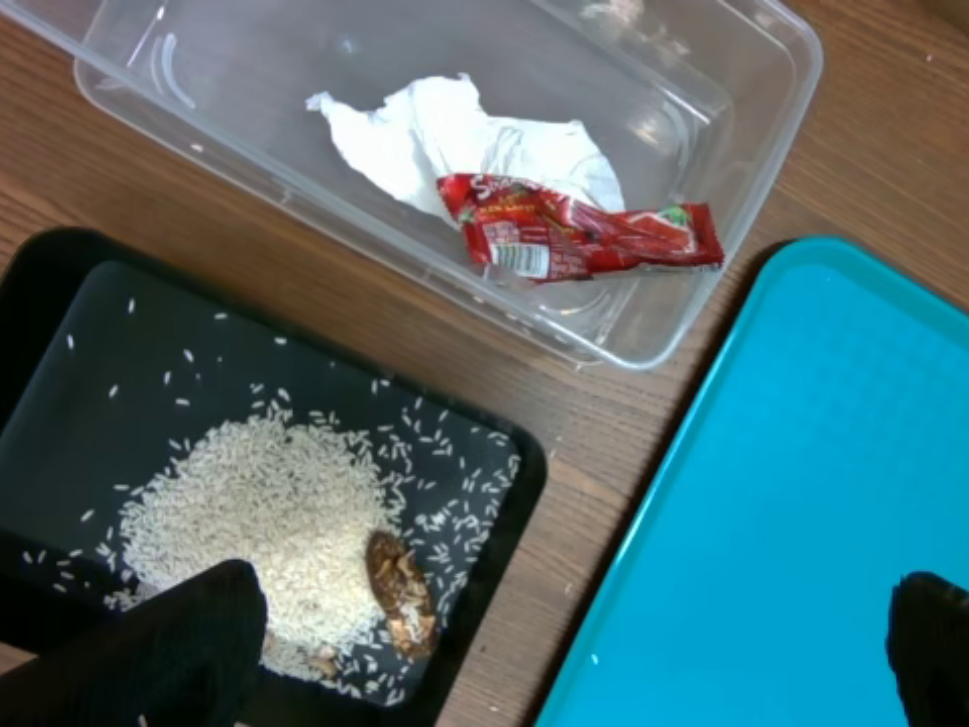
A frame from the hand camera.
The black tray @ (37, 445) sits 36 cm from the gripper's fingertips.
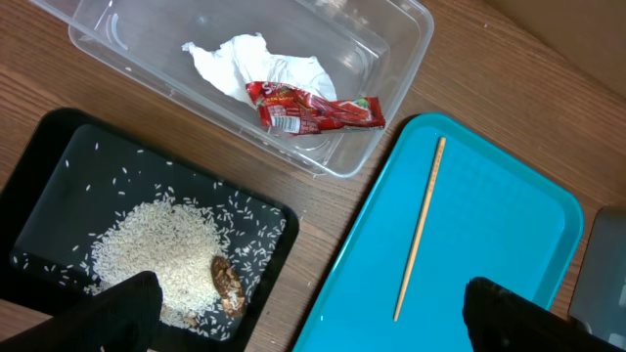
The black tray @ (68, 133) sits 36 cm from the gripper's fingertips.
